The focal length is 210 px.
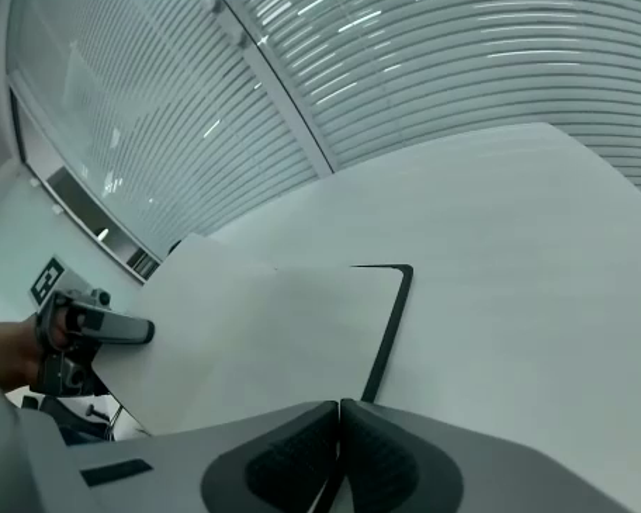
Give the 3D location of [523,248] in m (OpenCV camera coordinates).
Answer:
(0.148, -0.012, 0.119)

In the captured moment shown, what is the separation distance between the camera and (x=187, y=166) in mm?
596

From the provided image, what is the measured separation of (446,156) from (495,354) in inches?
11.11

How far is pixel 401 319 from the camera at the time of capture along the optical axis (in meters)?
0.137

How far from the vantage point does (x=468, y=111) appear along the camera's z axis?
318 millimetres

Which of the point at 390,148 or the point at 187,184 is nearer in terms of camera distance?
the point at 390,148

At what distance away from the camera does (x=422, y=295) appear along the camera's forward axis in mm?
141

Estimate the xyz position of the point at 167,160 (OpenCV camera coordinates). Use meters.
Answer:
(-0.490, -0.322, 0.599)

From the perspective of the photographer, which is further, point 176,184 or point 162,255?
point 162,255

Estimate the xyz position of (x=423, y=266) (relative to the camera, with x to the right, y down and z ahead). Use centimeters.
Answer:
(8.3, 0.6, 16.0)

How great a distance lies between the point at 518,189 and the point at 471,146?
13.9 centimetres

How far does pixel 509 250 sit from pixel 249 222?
0.501 m

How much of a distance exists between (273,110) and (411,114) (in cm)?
28.6

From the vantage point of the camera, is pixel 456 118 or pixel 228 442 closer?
pixel 228 442

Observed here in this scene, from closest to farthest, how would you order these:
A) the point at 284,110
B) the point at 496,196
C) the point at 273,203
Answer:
the point at 496,196, the point at 284,110, the point at 273,203

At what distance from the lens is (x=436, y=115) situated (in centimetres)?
34.7

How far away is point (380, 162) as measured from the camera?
1.235ft

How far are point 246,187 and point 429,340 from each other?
0.604m

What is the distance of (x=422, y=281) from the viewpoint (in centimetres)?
15.0

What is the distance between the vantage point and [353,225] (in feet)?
0.858

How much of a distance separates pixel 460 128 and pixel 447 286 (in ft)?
1.274

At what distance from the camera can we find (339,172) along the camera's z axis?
0.457 metres

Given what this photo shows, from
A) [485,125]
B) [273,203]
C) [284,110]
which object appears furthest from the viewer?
[273,203]
